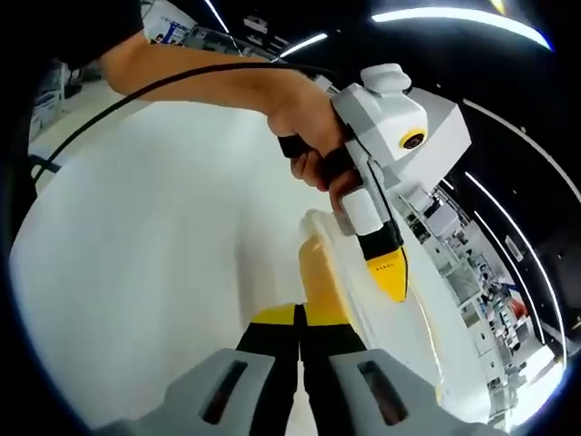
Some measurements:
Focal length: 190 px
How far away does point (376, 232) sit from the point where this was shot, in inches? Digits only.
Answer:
5.1
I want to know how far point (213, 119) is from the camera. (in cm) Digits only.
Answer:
40.6
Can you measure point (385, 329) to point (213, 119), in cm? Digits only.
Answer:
57.6
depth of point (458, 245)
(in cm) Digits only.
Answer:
512.0
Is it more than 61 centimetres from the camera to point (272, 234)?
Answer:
no
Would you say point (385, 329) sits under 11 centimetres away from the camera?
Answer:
no
